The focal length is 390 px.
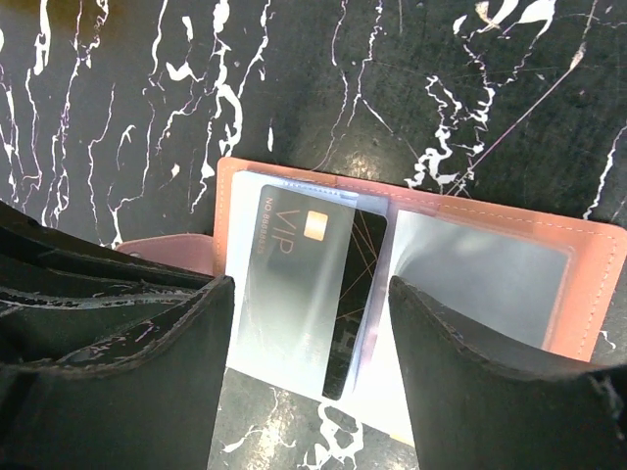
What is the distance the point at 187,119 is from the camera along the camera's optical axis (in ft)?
0.621

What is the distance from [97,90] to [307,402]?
0.203m

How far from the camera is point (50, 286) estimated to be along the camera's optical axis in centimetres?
12.3

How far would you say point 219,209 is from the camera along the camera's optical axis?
0.188 m

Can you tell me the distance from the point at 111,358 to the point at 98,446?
0.019m

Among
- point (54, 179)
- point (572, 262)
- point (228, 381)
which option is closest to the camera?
point (572, 262)

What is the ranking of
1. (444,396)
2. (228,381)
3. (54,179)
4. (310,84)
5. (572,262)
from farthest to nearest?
1. (54,179)
2. (228,381)
3. (310,84)
4. (572,262)
5. (444,396)

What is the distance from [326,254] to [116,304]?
8.1 centimetres

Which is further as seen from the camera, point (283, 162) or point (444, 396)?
point (283, 162)

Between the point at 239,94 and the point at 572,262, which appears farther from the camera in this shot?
the point at 239,94

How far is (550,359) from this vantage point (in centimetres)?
6.9

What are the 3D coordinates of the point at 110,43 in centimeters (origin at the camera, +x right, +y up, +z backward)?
(-11.1, 10.4, -20.3)

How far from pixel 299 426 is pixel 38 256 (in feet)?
0.454

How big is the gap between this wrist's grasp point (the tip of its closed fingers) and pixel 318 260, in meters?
0.013

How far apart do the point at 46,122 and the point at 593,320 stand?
301mm

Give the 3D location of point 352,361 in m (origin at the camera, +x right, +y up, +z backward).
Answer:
(0.015, -0.052, -0.161)

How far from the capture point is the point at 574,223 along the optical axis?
0.127 m

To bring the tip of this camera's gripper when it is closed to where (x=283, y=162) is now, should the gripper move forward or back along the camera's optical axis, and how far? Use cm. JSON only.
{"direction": "forward", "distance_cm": 2.1}

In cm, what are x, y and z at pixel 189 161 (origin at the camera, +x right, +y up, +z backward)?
(-6.4, 3.9, -19.3)

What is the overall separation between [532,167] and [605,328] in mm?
60

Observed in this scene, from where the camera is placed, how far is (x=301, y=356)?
169mm

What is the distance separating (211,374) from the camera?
4.56 inches

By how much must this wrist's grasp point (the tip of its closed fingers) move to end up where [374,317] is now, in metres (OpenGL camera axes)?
(0.025, -0.012, -0.006)

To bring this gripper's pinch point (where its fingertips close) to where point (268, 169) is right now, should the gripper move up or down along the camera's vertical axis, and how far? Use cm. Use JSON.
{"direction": "up", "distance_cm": 5.1}

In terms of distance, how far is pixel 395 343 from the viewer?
14.2 centimetres

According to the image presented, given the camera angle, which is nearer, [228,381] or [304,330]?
[304,330]

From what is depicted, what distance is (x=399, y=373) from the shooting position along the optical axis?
6.19 inches
